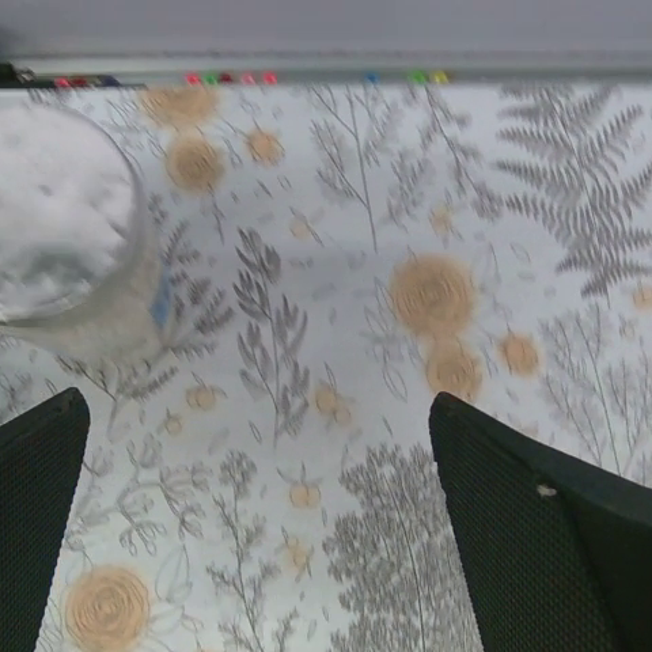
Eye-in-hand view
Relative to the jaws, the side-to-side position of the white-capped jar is 2.2 inches left.
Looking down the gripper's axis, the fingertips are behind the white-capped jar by 1.1 inches.
